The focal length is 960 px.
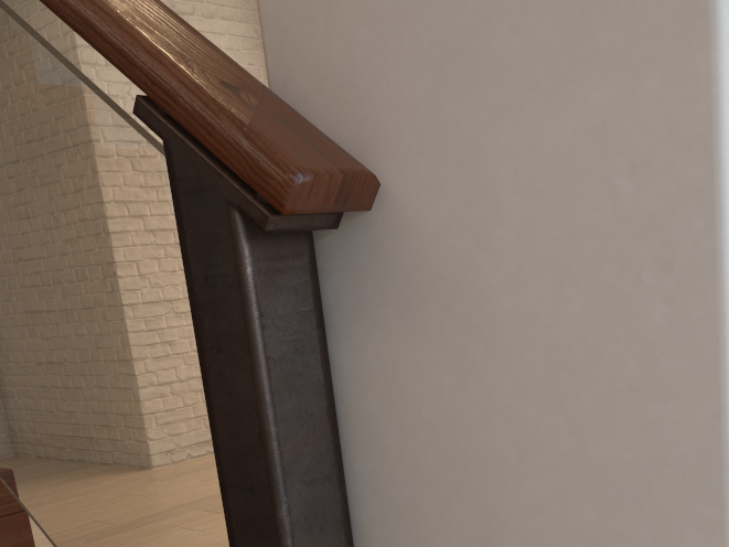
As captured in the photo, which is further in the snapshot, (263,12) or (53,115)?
(53,115)

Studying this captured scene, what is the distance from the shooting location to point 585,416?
758 millimetres

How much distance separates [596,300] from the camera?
2.45ft

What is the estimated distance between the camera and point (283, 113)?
92cm

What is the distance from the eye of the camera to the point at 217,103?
2.90 ft

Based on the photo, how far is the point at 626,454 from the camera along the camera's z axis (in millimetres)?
733

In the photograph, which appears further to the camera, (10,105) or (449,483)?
(10,105)

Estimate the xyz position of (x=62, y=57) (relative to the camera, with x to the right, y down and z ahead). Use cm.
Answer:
(-31, -22, 112)

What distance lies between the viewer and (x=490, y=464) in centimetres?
83

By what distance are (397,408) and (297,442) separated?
0.33 ft

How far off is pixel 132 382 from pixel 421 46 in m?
0.49

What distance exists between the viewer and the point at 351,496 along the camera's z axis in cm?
95

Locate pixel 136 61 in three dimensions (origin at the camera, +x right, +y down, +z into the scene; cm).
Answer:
(-20, -18, 94)

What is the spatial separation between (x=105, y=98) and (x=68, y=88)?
6 cm

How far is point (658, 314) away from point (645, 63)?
173 mm

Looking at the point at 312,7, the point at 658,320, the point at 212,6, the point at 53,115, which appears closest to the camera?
the point at 658,320

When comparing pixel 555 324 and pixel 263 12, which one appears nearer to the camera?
pixel 555 324

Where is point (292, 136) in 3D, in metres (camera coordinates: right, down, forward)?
(-0.06, -0.11, 0.88)

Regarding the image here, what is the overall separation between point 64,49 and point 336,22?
475cm

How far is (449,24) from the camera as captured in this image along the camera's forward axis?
83 centimetres

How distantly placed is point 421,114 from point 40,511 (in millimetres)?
786

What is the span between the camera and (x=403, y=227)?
88 centimetres

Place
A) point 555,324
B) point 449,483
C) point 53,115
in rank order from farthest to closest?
1. point 53,115
2. point 449,483
3. point 555,324
